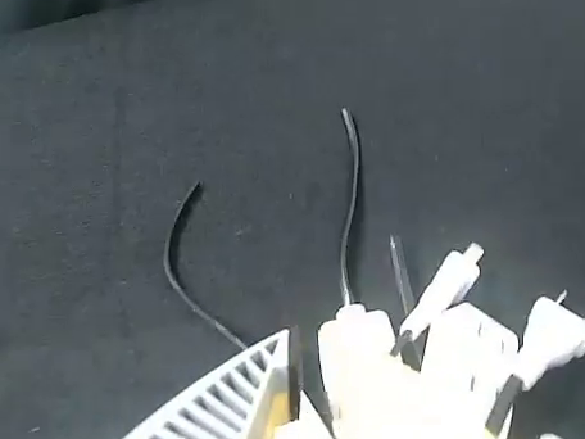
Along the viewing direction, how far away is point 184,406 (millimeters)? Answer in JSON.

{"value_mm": 97}

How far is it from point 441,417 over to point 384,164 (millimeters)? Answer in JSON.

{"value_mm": 197}

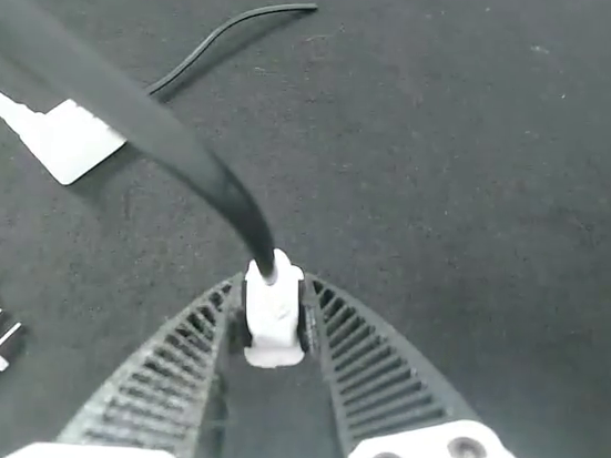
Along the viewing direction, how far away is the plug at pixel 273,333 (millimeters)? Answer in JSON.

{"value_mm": 125}

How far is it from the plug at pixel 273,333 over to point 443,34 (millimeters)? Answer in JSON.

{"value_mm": 223}

